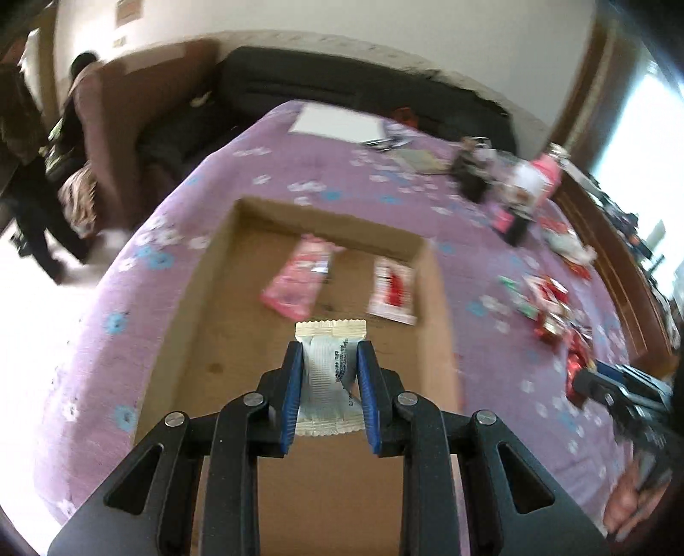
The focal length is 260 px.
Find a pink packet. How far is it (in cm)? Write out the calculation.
Location: (293, 290)
Opposite edges: (282, 268), (321, 285)
Apparent span = √((321 − 282)² + (285 − 268)²) = 43 px
Real span ≈ 3.6 cm
Distance = focal length × real span ÷ apparent span = 260 × 3.6 ÷ 43 = 21.8 cm
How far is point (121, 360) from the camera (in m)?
0.152
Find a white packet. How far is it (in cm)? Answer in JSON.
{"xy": [328, 410], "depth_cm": 10.8}
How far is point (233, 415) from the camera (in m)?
0.068
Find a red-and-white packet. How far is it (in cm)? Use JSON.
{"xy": [393, 292], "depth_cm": 23.6}
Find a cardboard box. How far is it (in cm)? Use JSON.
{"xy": [328, 498], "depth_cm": 13.3}
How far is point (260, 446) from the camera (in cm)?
6.3
